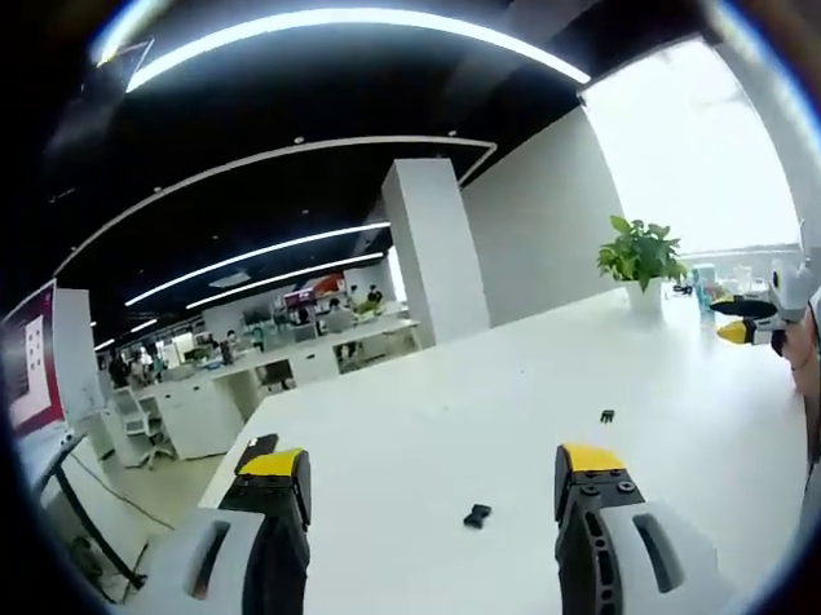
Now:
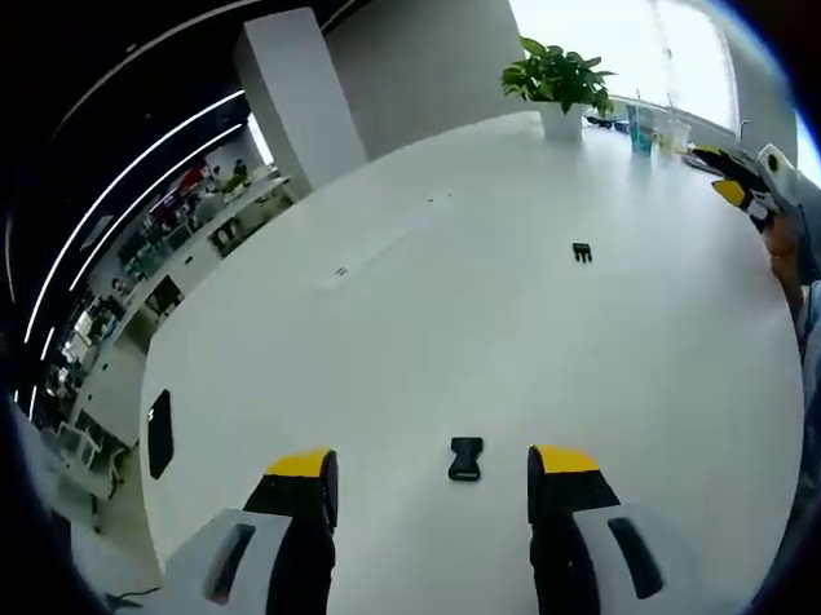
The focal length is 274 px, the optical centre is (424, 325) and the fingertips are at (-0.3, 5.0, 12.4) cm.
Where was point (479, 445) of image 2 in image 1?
[488, 510]
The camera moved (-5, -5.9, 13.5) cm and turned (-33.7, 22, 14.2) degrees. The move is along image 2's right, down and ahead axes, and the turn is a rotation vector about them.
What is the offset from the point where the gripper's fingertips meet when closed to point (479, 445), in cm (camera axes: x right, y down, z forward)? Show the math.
Same point in image 1: (488, 510)
Lens distortion: too large to triangulate
Depth by eye ≈ 16.1 cm
Right of the camera ≈ 3.5 cm
Down from the camera ≈ 7.7 cm
From the fingertips = (right, down, depth) - fingertips = (3.5, 7.7, 16.1) - (-0.3, 5.0, 12.4) = (3.8, 2.7, 3.7) cm
Between the fingers? no
